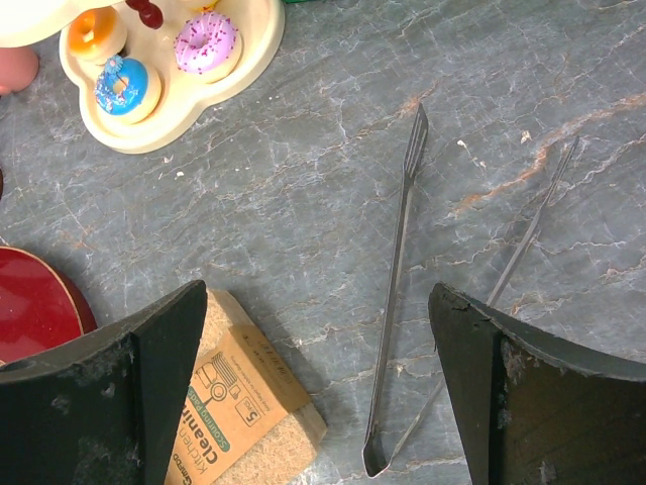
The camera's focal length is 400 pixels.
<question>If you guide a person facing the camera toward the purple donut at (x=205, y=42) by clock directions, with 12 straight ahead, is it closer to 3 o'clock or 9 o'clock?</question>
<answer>3 o'clock</answer>
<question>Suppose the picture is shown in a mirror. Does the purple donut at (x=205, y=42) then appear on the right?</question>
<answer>yes</answer>
